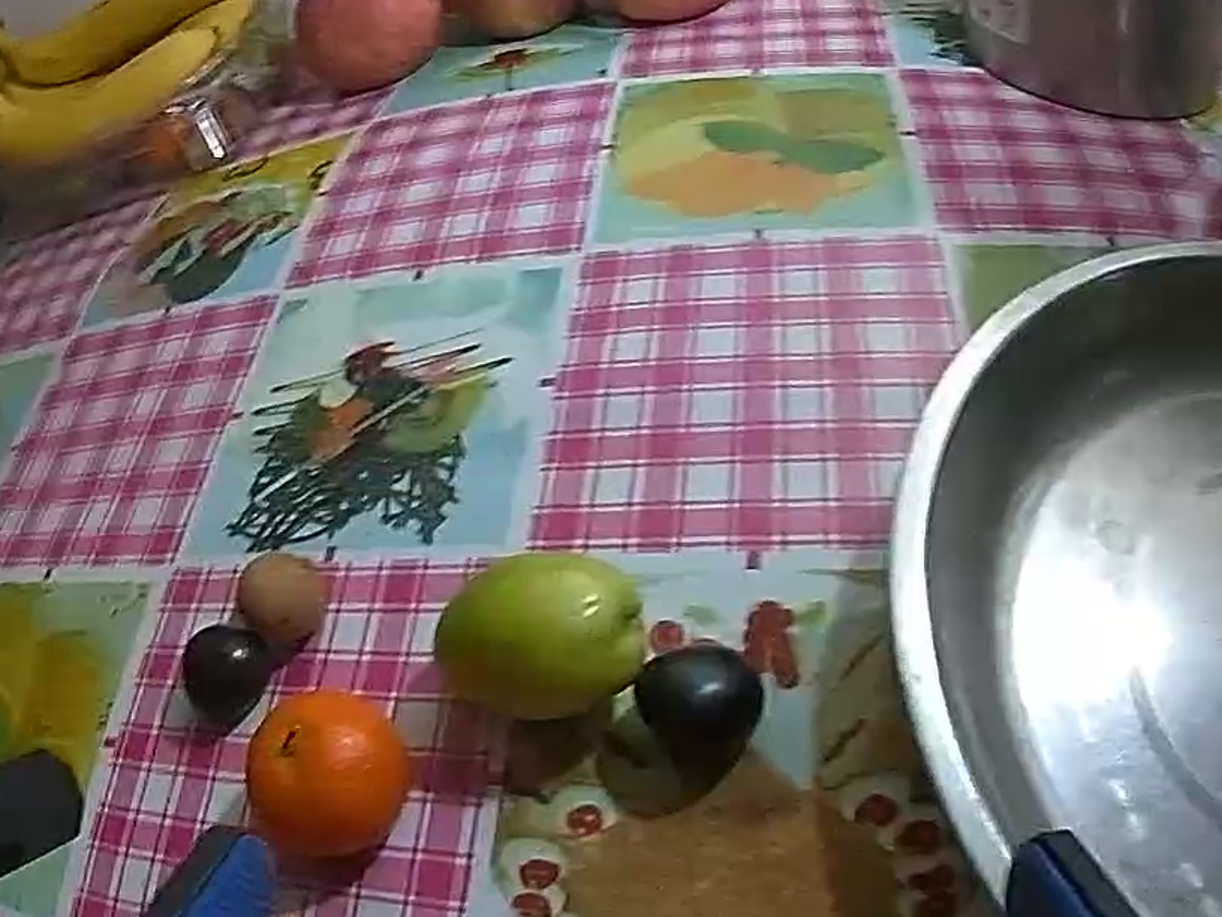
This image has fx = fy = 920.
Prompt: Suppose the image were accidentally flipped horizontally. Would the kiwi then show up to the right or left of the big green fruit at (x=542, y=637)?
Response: right

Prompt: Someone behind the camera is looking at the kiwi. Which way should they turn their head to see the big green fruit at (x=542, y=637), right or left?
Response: right

